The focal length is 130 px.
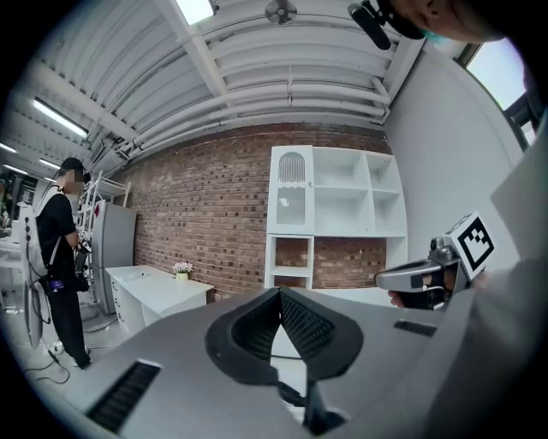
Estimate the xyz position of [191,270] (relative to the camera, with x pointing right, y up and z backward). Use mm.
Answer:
(-863, -517, -1146)

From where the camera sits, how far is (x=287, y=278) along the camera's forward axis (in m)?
1.022

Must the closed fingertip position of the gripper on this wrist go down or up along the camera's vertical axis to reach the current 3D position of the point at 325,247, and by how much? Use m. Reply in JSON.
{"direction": "down", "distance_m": 0.170}

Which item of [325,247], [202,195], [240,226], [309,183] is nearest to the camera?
[309,183]

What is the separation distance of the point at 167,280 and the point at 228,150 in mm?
1489

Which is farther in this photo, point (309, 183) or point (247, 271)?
point (247, 271)

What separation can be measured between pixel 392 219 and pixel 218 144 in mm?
1871

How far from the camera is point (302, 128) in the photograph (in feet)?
3.928

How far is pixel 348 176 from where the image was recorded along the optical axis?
98.1cm

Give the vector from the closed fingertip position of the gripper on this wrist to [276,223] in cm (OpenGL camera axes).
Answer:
(-0.1, 3.5, -67.8)

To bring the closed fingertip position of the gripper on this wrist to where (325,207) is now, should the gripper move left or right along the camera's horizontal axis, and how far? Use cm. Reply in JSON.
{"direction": "right", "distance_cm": 39.7}

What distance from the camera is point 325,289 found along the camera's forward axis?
90.7cm

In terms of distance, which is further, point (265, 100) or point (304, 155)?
point (265, 100)

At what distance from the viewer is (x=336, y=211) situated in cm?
97.2

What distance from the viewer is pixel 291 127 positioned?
121.8 cm

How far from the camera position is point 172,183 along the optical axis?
52.85 inches

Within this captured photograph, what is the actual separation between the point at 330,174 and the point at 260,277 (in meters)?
1.058

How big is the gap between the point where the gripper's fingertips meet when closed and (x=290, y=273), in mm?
705

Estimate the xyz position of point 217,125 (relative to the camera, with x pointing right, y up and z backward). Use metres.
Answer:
(-0.661, 1.083, -1.204)

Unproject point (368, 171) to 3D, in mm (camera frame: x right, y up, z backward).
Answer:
(651, 338, -752)

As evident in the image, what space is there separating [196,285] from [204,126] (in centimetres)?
172.6

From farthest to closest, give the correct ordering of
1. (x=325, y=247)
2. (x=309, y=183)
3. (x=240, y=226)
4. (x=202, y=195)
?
1. (x=202, y=195)
2. (x=240, y=226)
3. (x=325, y=247)
4. (x=309, y=183)

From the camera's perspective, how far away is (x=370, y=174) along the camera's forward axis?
96.2 cm

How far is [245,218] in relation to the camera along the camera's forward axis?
45.04 inches

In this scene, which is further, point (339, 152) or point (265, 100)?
point (265, 100)

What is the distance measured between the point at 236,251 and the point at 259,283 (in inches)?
13.61

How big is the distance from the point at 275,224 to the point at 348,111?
1.382 metres
